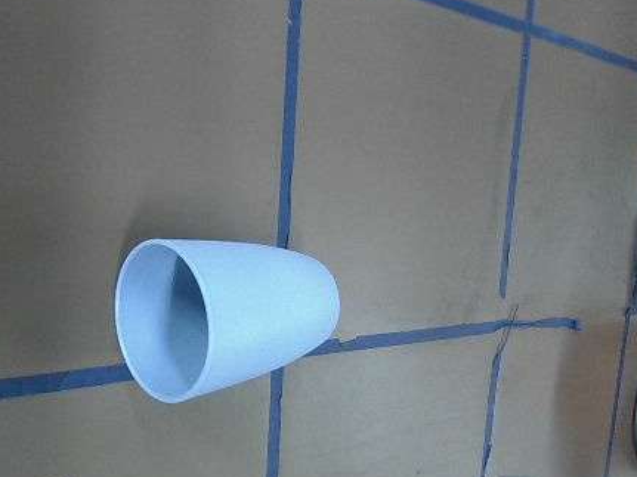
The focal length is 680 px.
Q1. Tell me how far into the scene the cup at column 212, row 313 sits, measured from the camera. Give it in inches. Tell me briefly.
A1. Along the camera's viewing axis, the cup at column 212, row 313 is 10.6in out.

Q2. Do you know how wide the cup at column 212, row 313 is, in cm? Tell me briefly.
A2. The width of the cup at column 212, row 313 is 6.3cm.

